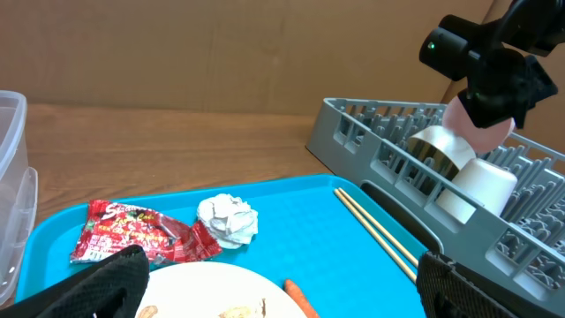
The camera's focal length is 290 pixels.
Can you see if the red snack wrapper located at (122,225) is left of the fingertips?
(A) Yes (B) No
A

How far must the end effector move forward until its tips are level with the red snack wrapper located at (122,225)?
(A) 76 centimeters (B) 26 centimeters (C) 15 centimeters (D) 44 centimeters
C

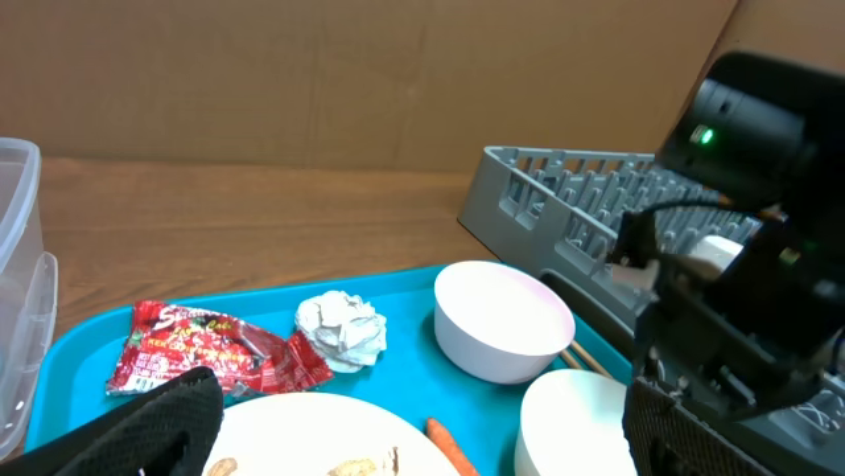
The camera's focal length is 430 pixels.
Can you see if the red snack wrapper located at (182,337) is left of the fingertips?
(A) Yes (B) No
A

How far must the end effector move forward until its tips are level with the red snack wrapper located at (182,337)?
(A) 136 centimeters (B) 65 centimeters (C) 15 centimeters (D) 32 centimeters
C

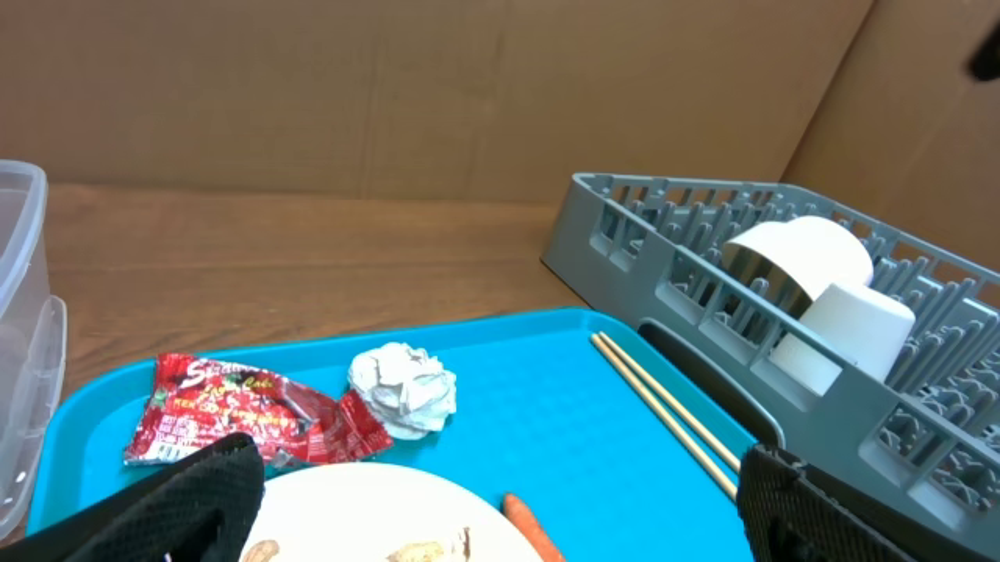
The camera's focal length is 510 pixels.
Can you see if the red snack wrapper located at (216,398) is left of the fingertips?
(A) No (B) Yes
B

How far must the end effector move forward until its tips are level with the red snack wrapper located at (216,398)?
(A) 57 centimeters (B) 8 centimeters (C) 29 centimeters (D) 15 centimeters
D

